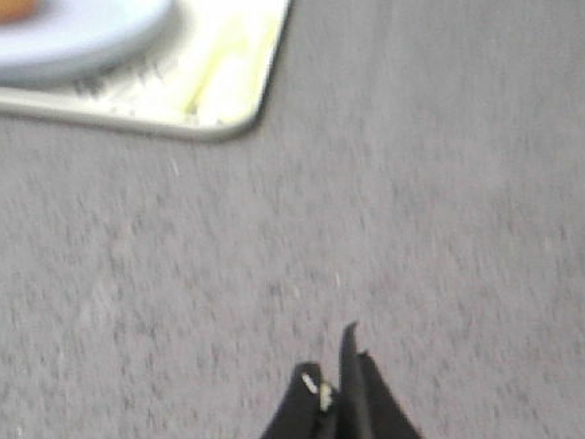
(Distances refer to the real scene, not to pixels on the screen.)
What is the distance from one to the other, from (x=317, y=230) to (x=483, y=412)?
12.8 cm

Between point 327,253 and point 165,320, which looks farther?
point 327,253

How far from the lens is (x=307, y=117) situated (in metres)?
0.44

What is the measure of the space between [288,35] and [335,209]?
0.709 ft

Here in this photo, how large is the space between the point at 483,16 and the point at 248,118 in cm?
28.6

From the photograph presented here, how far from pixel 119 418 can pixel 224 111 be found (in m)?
0.22

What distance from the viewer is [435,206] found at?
1.226 ft

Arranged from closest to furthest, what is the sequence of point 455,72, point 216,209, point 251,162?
point 216,209 → point 251,162 → point 455,72

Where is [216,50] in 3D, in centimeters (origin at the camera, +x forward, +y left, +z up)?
(48.4, 5.5, 12.3)

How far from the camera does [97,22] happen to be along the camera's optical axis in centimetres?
51.4

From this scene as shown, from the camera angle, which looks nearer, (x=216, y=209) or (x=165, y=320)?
(x=165, y=320)

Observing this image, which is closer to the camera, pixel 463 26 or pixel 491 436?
pixel 491 436

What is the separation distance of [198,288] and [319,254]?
0.06 m

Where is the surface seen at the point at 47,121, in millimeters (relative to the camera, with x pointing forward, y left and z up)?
(409, 147, 59)

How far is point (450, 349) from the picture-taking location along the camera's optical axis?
0.29 m

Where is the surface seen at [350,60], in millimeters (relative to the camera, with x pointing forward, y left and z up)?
(503, -44, 121)

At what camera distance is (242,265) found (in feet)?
1.07

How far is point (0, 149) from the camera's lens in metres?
0.38

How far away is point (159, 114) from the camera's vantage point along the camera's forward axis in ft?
1.34

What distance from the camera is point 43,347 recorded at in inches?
11.12

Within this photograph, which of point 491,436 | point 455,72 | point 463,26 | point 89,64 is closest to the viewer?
point 491,436

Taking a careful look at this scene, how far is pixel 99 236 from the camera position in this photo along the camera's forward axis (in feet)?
1.10

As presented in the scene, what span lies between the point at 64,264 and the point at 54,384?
0.07 metres
